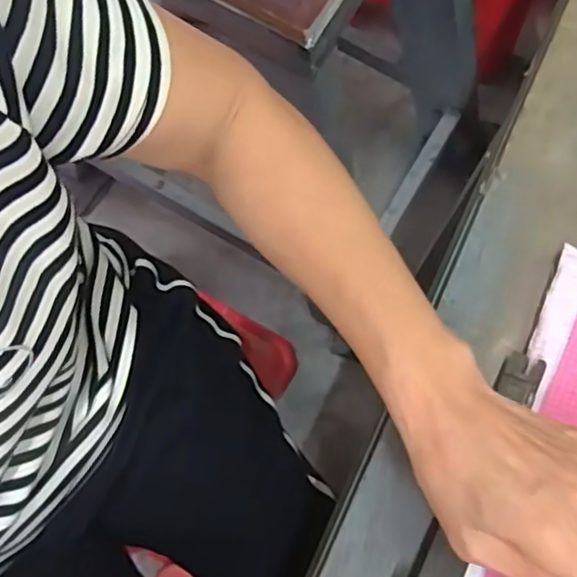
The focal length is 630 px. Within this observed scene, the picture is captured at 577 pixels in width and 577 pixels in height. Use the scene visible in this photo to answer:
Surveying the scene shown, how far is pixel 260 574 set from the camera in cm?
57.0

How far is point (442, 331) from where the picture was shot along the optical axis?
316 mm

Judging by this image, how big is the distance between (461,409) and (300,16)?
0.32 meters

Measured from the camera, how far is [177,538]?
0.58 metres

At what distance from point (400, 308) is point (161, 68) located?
0.16 m

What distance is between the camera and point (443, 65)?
0.89 metres

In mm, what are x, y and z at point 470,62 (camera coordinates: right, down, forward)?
(261, -320, 859)

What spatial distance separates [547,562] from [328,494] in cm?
35.1

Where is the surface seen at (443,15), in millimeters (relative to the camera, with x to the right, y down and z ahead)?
(204, -354, 788)

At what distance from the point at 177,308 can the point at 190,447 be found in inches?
5.47

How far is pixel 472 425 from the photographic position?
293 millimetres

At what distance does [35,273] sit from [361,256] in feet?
0.50

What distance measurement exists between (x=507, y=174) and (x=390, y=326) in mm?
153

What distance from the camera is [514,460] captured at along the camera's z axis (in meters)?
0.28

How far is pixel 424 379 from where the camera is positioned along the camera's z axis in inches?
11.89

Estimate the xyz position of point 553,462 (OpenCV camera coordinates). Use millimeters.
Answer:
(122, 79, 280)

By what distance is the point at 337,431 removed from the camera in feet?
3.30

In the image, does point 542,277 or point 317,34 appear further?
point 317,34

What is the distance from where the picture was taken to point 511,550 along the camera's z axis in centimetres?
28.9

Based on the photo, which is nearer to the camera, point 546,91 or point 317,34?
point 546,91
